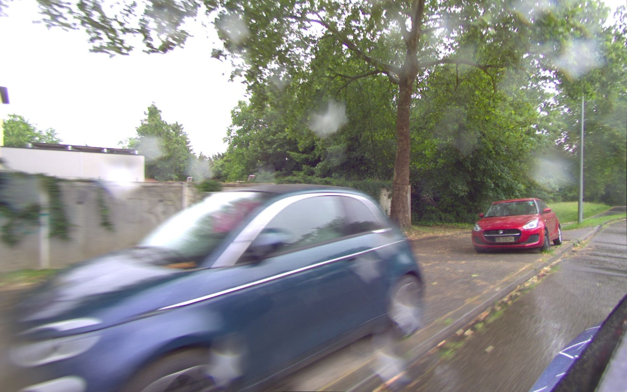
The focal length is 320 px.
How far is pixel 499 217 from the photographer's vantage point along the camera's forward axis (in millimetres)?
8560

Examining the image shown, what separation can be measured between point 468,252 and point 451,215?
12143 mm

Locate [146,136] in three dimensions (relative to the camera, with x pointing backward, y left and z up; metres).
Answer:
(-38.48, 19.38, 6.44)

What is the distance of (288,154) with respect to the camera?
34.1m

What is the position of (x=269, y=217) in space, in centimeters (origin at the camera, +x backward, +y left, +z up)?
(-374, 45, -28)

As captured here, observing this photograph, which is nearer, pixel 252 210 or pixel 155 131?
pixel 252 210

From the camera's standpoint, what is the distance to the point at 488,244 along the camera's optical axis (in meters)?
8.51

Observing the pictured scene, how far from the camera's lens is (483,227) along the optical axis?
8.57 meters

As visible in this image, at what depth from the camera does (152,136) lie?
134ft

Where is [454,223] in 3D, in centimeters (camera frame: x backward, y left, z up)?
(-1912, -855, -179)

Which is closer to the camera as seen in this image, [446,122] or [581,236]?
[581,236]

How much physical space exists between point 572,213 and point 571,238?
3858cm

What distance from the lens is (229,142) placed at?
3598 cm

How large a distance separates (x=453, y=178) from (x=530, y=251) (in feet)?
37.8

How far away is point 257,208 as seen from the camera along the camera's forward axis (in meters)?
2.32

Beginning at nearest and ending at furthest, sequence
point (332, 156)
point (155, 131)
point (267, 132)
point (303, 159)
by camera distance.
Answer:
point (332, 156) < point (303, 159) < point (267, 132) < point (155, 131)

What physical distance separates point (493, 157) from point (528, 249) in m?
15.6

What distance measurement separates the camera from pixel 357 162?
27294mm

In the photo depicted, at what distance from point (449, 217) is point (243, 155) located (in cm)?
2236

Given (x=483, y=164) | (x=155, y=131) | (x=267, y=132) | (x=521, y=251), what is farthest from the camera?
(x=155, y=131)

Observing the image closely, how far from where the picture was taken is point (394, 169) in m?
14.1

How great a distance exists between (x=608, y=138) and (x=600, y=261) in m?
34.2

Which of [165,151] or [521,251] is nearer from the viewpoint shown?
[521,251]
